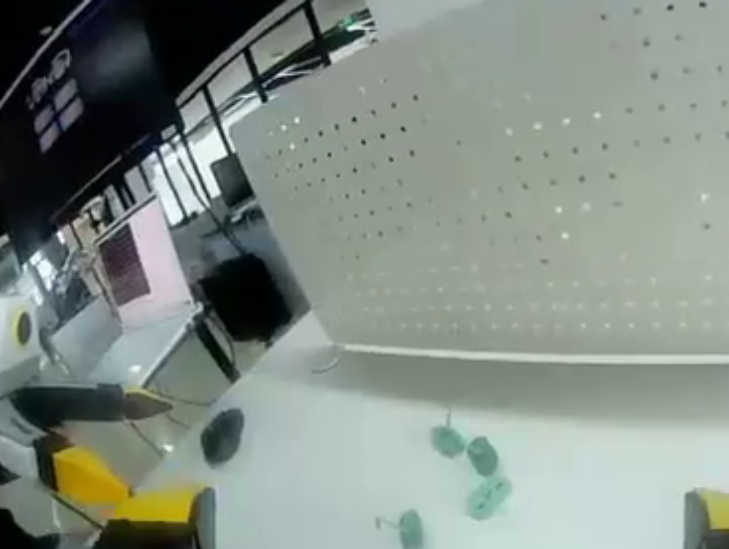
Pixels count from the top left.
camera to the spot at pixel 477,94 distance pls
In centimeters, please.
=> Approximately 32.4 centimeters.
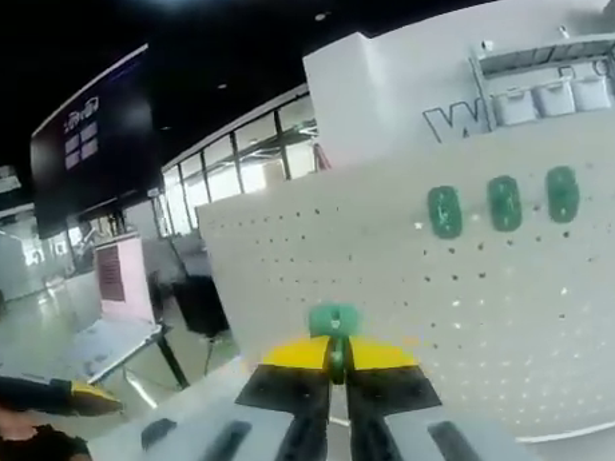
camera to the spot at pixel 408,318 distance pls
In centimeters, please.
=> Approximately 25.9 centimeters.
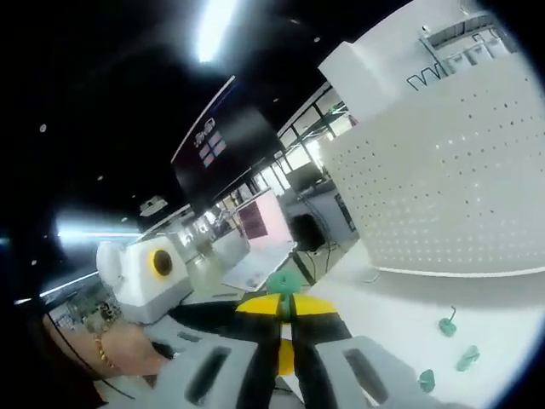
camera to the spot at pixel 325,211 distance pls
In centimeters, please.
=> Approximately 270.8 centimeters.
